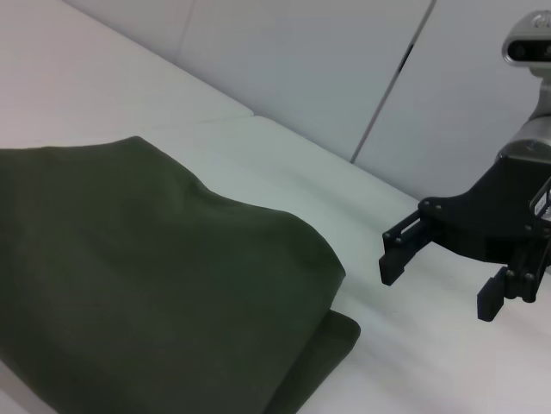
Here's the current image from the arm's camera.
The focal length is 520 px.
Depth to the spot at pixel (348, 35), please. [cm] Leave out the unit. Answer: 84.3
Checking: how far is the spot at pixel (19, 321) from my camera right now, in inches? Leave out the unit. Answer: 11.8
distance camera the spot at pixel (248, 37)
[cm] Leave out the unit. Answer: 91.8
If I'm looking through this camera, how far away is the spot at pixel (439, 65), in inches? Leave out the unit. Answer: 31.2
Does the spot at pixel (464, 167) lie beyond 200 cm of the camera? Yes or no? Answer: No.
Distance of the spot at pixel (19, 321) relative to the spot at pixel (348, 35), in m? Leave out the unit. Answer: 0.695
